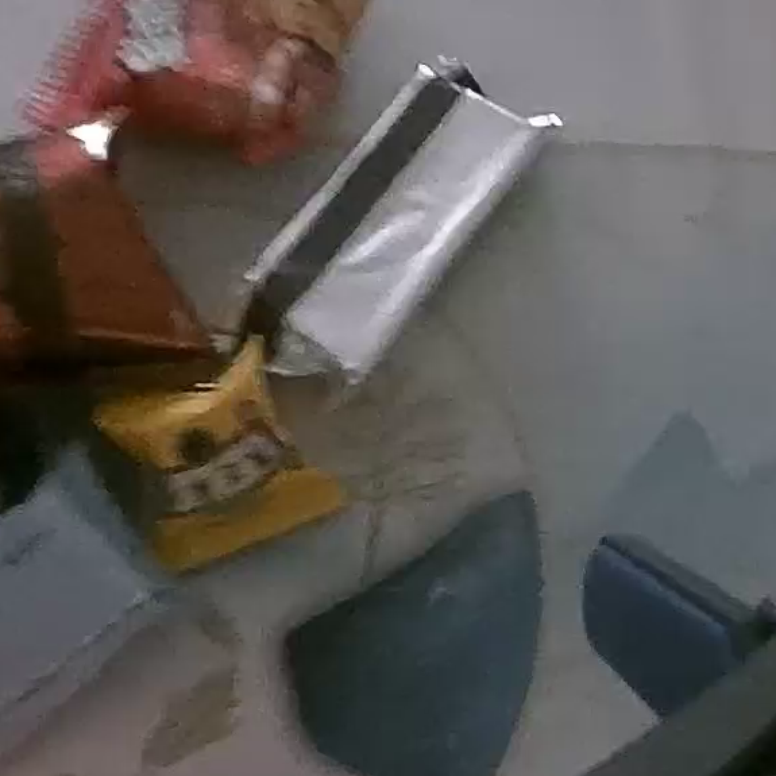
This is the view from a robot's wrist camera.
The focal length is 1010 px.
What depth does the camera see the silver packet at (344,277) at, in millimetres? Maybe 302 millimetres.
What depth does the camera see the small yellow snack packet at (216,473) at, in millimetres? Maybe 284 millimetres.
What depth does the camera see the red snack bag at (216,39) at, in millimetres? Maybe 331 millimetres.
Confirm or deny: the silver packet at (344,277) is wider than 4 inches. No
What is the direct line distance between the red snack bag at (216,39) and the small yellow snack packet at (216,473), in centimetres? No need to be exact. I'd say 15 centimetres.
